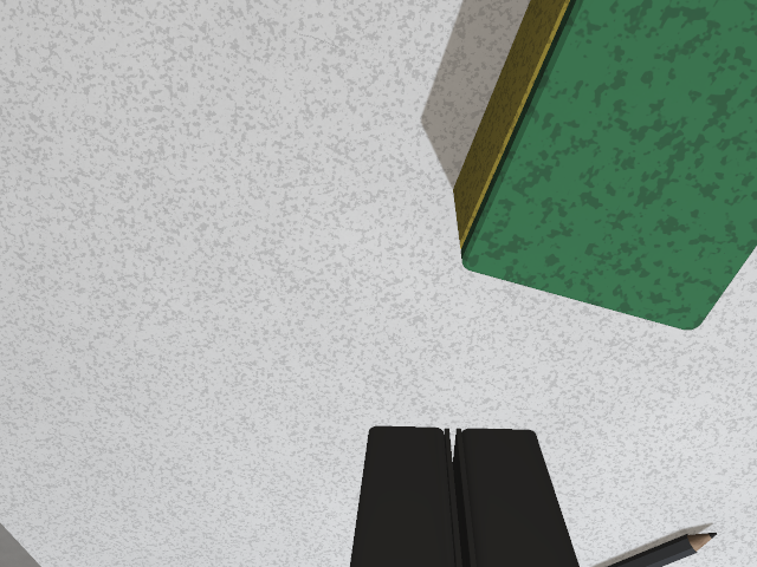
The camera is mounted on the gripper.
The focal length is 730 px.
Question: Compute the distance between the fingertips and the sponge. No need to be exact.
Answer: 0.09 meters.

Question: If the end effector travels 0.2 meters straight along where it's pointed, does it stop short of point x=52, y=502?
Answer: No.

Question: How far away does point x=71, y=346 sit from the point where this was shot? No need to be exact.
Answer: 0.24 meters.

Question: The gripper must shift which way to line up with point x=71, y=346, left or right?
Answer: Left.

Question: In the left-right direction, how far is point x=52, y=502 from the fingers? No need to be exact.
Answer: Left by 0.13 meters.

